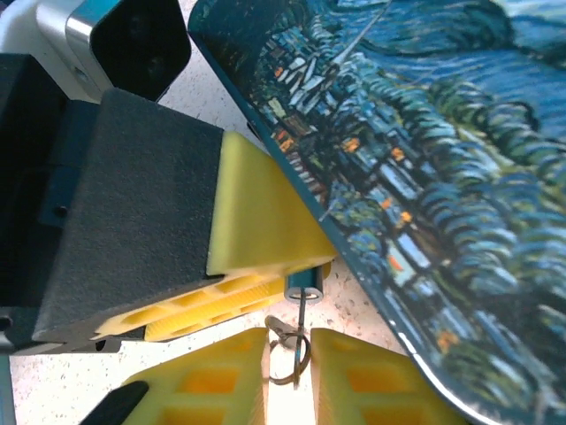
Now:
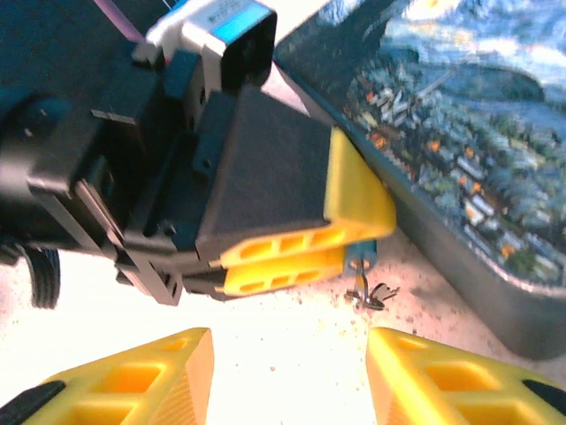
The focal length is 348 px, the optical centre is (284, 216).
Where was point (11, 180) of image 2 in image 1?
out of view
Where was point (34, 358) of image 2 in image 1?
[43, 374]
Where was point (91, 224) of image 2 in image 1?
out of view
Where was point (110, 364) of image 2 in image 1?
on the gripper
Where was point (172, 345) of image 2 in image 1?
on the gripper
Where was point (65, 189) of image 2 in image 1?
out of view
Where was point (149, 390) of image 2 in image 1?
on the gripper
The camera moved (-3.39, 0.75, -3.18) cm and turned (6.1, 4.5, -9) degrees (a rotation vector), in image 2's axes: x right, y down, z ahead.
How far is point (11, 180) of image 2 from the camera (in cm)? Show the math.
Match in image 1: out of view, so can't triangulate
Estimated depth ≈ 10.4 cm
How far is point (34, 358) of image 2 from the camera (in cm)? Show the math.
Match in image 1: (43, 374)
Lens distortion: small
Corrected for the turn = (43, 374) rotated by (-6.1, -4.5, 9) degrees = (-43, 385)
Parallax in x = -43 − 34 = -77 px
Pixels from centre = -43 − 284 = -327 px
Depth = (focal length × move right − pixels from centre × move ahead) / parallax = (348 × (-3.39) − (-327) × (-3.18)) / (-77) = (-1179.72 − 1039.86) / (-77) = -2219.58 / (-77) = 28.8 cm
